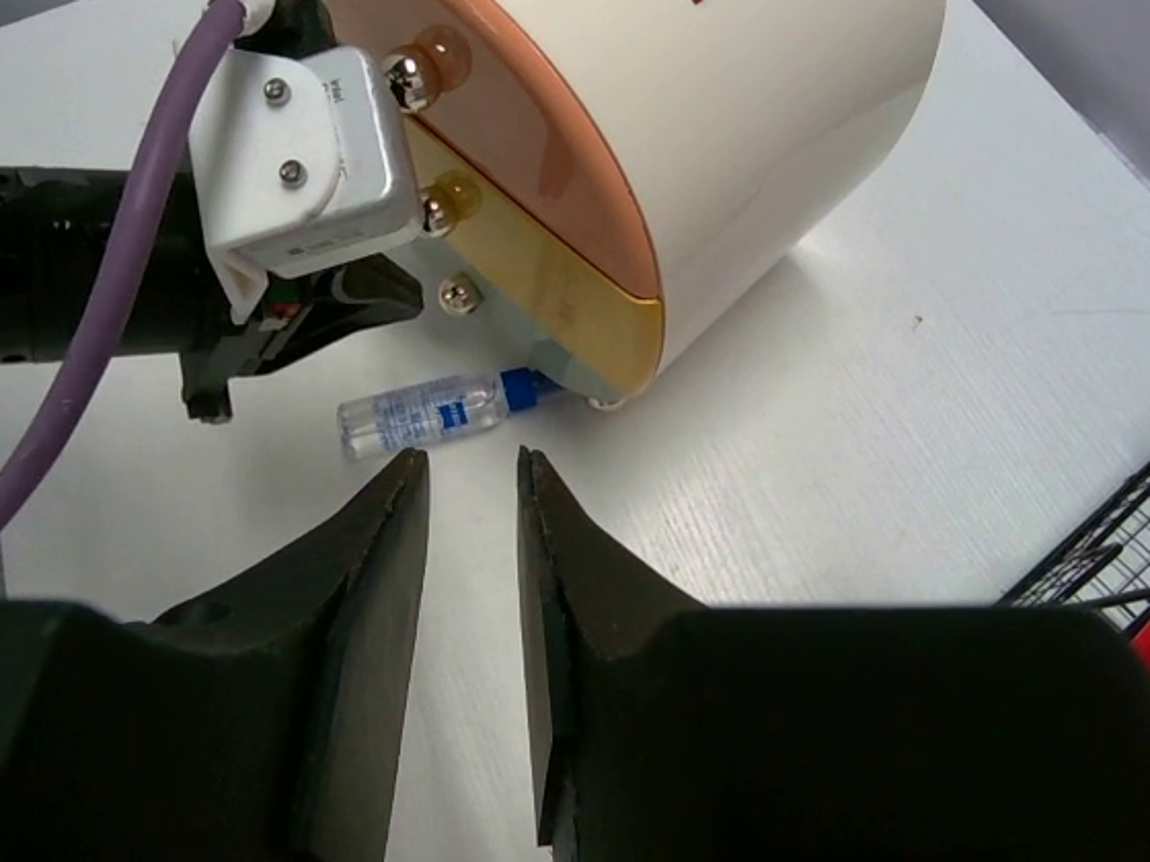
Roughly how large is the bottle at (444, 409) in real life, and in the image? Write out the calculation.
Actual size ≈ 12.1 cm
Edges: (342, 434), (553, 383)
Size in the image = √((553 − 342)² + (434 − 383)²) = 217 px
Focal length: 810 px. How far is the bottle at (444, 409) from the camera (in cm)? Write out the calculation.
Distance from the camera = focal length × actual size ÷ size in the image = 810 × 12.1 ÷ 217 = 45.2 cm
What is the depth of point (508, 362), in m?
0.465
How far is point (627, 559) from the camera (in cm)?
9.6
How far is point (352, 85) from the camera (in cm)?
18.0
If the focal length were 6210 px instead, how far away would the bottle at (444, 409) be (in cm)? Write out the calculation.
Distance from the camera = focal length × actual size ÷ size in the image = 6210 × 12.1 ÷ 217 = 346.3 cm
